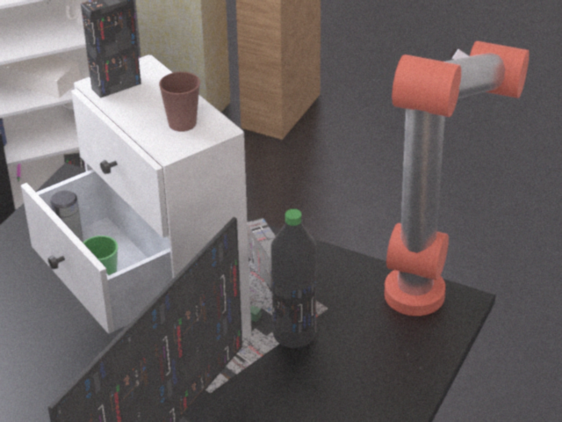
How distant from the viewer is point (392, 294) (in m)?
2.645

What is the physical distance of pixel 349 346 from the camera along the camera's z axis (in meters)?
2.576

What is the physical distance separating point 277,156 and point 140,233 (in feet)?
7.104

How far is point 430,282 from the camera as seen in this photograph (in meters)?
2.635

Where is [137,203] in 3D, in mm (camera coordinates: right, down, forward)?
(-265, -14, 2360)

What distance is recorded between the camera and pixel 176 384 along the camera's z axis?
2254mm

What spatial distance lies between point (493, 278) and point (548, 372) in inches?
16.97

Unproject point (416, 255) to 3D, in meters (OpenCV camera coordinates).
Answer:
(0.272, 0.089, 2.565)

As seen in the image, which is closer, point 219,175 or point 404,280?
point 219,175

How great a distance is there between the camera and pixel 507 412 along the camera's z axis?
12.051 ft

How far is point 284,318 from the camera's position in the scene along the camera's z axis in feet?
8.304

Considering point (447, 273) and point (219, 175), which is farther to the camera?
point (447, 273)

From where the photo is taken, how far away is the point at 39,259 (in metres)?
2.795

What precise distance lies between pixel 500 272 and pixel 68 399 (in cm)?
243.0

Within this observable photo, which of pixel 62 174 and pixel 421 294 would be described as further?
pixel 62 174

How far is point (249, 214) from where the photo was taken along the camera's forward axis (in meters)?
4.386

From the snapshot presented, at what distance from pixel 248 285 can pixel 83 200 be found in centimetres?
37.4
